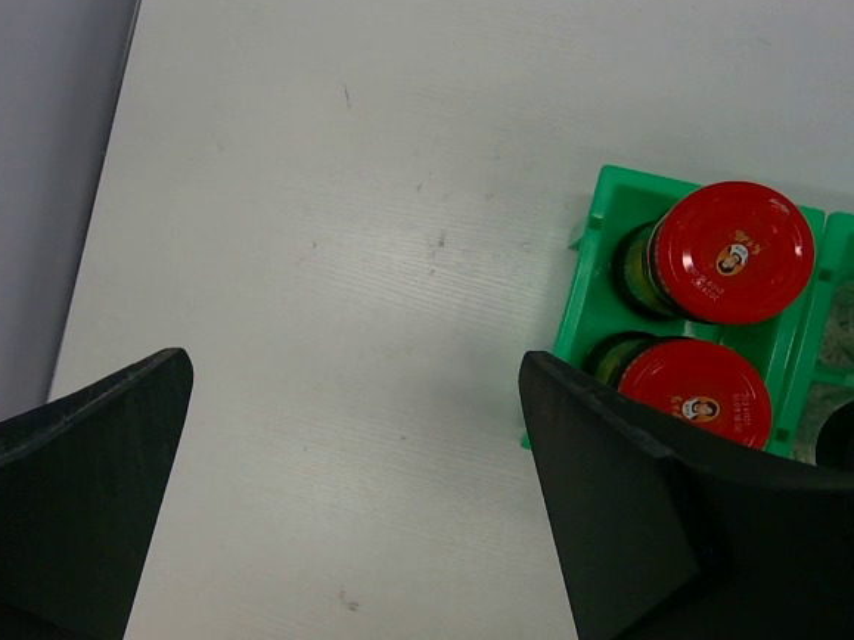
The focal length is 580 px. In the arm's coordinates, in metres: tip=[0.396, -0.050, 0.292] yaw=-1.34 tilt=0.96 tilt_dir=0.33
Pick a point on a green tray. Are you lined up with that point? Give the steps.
Green tray: pixel (633, 198)
Going straight down, the gripper lands at: (424, 347)
Gap right in the image ≈ 0.125 m
Gap up in the image ≈ 0.087 m
Image right, in the arm's axes = (cos(yaw), sin(yaw)) = (cos(-1.34), sin(-1.34)) = (0.229, -0.973)
Image up, in the arm's axes = (-sin(yaw), cos(yaw)) = (0.973, 0.229)
Move = gap right × image right + gap up × image up = 0.125 × (0.229, -0.973) + 0.087 × (0.973, 0.229) = (0.113, -0.102) m
New position = tip + move = (0.396, -0.050) + (0.113, -0.102) = (0.509, -0.152) m
Distance to move = √(0.113² + (-0.102)²) = 0.152 m
Lined up (within 0.02 m)? 0.152 ≥ 0.02, so no
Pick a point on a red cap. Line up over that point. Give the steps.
Red cap: pixel (733, 249)
Going straight down, the gripper lands at: (424, 347)
Gap right in the image ≈ 0.149 m
Gap up in the image ≈ 0.046 m
Image right, in the arm's axes = (cos(yaw), sin(yaw)) = (cos(-1.34), sin(-1.34)) = (0.229, -0.973)
Image up, in the arm's axes = (-sin(yaw), cos(yaw)) = (0.973, 0.229)
Move = gap right × image right + gap up × image up = 0.149 × (0.229, -0.973) + 0.046 × (0.973, 0.229) = (0.079, -0.134) m
New position = tip + move = (0.396, -0.050) + (0.079, -0.134) = (0.475, -0.184) m
Distance to move = √(0.079² + (-0.134)²) = 0.156 m
Already lined up (within 0.02 m)? 0.156 ≥ 0.02, so no
